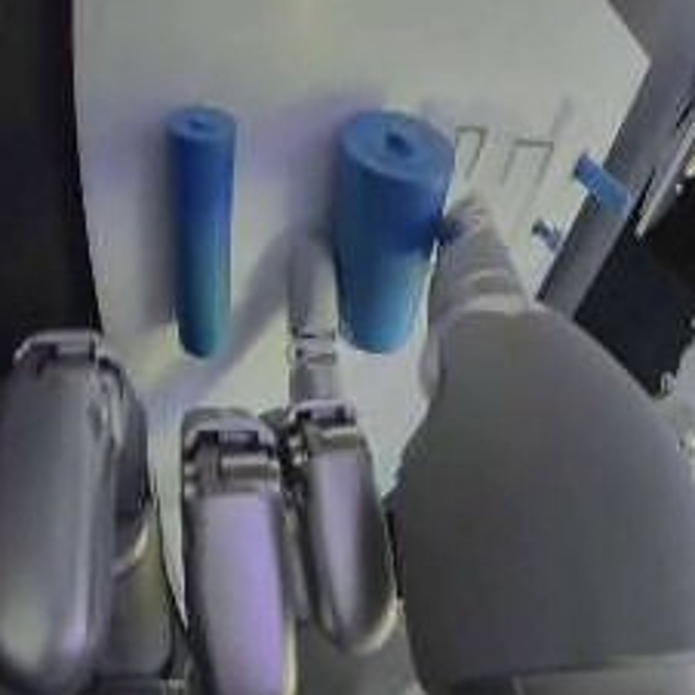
* **the thinner blue peg distance from viewpoint (centimetres):** 8
